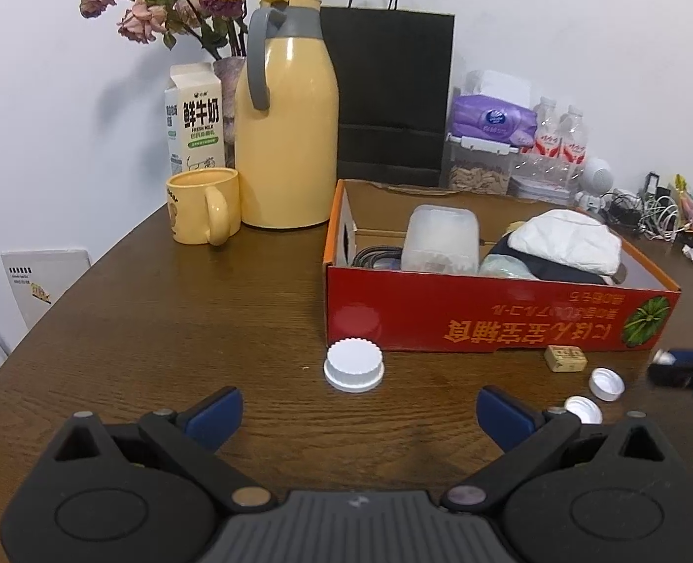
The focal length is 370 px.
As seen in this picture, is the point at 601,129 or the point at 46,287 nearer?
the point at 601,129

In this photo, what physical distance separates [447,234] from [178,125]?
1.369ft

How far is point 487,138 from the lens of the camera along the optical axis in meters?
0.515

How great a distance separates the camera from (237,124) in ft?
1.400

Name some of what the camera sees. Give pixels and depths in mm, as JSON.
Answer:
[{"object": "large white ribbed cap", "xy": [354, 365], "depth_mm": 237}, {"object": "milk carton", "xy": [195, 122], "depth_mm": 477}, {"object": "yellow thermos jug", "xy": [288, 116], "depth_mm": 405}, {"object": "small tan block", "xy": [565, 358], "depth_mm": 249}, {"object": "black paper bag", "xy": [392, 92], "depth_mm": 516}, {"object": "red cardboard box", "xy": [501, 314], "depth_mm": 249}]

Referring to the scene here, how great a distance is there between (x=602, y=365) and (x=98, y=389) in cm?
40.6

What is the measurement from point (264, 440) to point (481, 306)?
169 millimetres

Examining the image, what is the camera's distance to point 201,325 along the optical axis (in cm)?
29.3

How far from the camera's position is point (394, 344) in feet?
0.874

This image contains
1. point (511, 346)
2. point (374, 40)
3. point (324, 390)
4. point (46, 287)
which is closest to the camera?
point (324, 390)

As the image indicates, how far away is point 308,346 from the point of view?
27.5cm

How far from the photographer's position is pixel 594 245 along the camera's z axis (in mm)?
291

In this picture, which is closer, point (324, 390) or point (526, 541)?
point (526, 541)

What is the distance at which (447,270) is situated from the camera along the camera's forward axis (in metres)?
0.292

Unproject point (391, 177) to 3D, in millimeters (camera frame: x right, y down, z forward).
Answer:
(72, -169, 577)

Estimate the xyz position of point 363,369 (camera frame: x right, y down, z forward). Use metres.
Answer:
(0.010, 0.057, 0.233)

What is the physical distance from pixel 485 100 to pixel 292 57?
31.1 cm

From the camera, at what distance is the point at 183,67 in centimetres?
45.1
